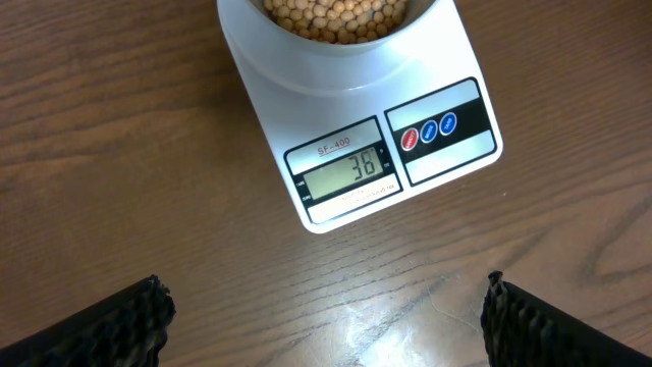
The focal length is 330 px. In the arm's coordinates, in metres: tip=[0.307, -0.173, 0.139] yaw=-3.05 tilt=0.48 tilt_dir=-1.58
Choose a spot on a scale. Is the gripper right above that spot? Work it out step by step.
Scale: at (374, 110)
Spot straight below the gripper: (316, 235)
Gap right in the picture ~ 0.038 m
Gap up in the picture ~ 0.086 m
Picture right, in the arm's axes = (cos(yaw), sin(yaw)) = (cos(-3.05), sin(-3.05)) = (-0.996, -0.091)
Picture up, in the arm's axes = (-sin(yaw), cos(yaw)) = (0.091, -0.996)
Move = gap right * picture right + gap up * picture up = 0.038 * (-0.996, -0.091) + 0.086 * (0.091, -0.996) = (-0.030, -0.089) m
Goal = tip + move = (0.307, -0.173) + (-0.030, -0.089) = (0.277, -0.262) m
Length of the move = sqrt((-0.030)**2 + (-0.089)**2) = 0.094 m
Lined up (within 0.02 m)? 0.094 >= 0.02, so no
